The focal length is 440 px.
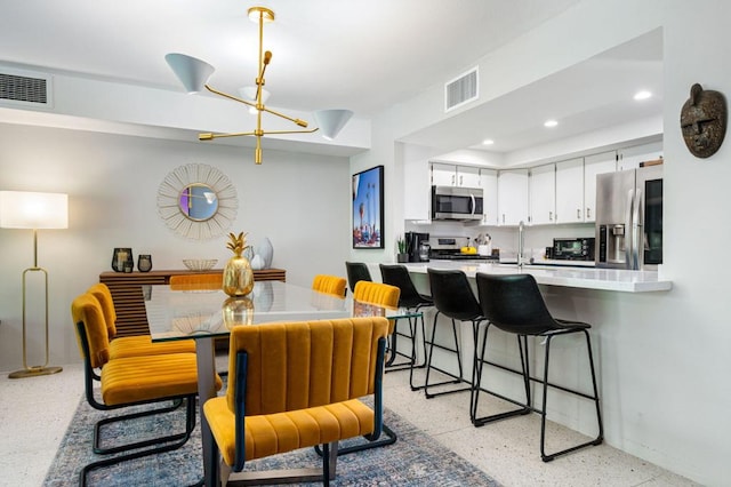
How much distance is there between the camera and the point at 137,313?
12.9 feet

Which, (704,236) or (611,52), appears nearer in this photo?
(704,236)

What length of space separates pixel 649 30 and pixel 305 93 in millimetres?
2697

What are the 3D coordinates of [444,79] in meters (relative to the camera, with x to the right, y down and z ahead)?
(0.67, -1.38, 3.67)

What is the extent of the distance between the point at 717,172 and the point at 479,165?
13.2 feet

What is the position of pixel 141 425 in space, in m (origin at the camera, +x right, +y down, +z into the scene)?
(-1.37, 1.11, 2.66)

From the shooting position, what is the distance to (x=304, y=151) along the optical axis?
5102mm

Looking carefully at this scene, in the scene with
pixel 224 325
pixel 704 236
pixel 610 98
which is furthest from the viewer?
pixel 610 98

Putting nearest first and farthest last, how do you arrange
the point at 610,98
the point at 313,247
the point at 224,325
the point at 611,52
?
1. the point at 224,325
2. the point at 611,52
3. the point at 610,98
4. the point at 313,247

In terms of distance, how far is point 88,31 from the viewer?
2846 mm

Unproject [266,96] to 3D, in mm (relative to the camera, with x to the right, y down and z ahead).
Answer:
(-677, -1006, 2986)

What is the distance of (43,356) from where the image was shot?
404cm

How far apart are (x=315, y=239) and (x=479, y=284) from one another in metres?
2.94

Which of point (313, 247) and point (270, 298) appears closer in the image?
point (270, 298)

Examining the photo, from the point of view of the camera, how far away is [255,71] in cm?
350

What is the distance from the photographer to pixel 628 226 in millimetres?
4223

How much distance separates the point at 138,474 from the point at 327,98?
10.9 ft

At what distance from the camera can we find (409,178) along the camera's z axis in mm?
4652

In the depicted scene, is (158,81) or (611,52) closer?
(611,52)

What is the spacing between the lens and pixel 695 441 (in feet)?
6.74

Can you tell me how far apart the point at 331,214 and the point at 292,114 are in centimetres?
131

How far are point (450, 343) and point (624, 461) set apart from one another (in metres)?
1.59

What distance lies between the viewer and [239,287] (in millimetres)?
2504
